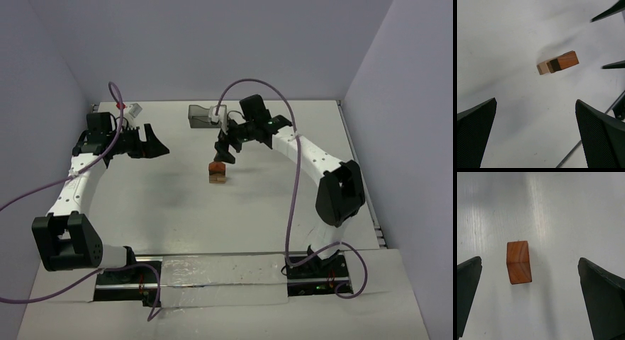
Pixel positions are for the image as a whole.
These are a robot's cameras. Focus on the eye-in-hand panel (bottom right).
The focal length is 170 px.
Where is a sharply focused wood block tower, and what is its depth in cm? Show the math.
Location: (519, 263)
Endpoints: (516, 241), (520, 283)
Apparent size = sqrt((520 - 516)^2 + (283 - 241)^2) = 42 px
Real size ≈ 6.0 cm
Depth = focal length * real size / apparent size = 170 * 6.0 / 42 = 24.3 cm
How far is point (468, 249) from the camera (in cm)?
33.3
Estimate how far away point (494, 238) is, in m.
0.34
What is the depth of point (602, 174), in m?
0.36
